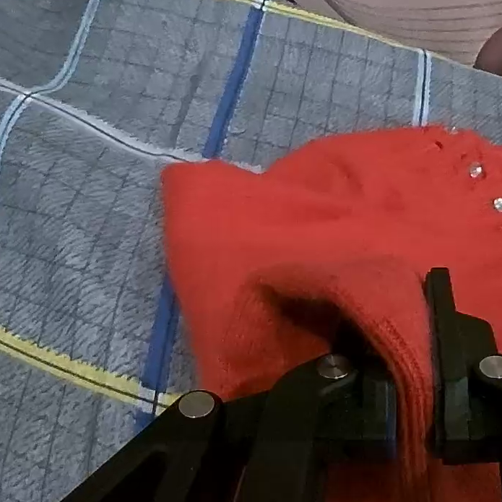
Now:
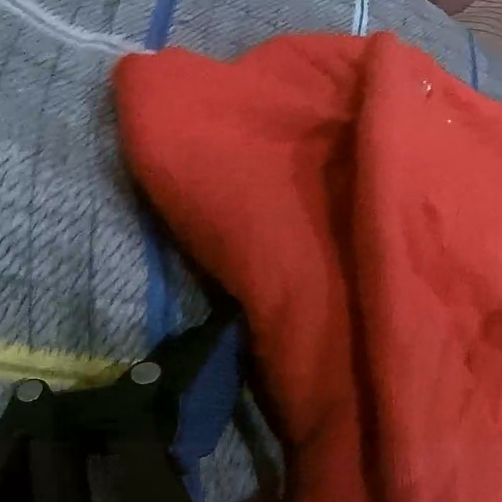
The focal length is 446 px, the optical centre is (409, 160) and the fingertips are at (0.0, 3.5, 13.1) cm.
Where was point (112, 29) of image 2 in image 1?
[175, 145]
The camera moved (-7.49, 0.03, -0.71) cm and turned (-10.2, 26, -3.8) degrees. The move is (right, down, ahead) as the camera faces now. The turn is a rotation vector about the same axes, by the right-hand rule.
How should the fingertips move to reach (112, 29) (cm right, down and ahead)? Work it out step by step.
Match in image 1: (175, 145)
Lens distortion: large, but it mostly cancels out here
Corrected for the turn = (175, 145) rotated by (10.2, -26, 3.8) degrees = (-210, 0)
Disparity in x = -210 - 112 = -322 px
Pixels from centre = -210 - 409 = -619 px
Depth = (focal length * move right - pixels from centre * move ahead) / disparity = (446 * (-7.49) - (-619) * (-0.71)) / (-322) = (-3340.54 - 439.49) / (-322) = -3780.03 / (-322) = 11.7 cm
Right of the camera ~ -9.7 cm
Down from the camera ~ -4.2 cm
From the fingertips = (right, down, depth) - fingertips = (-9.7, -4.2, 11.7) - (0.0, 3.5, 13.1) = (-9.7, -7.7, -1.4) cm
Would the fingertips close on that exact spot? no
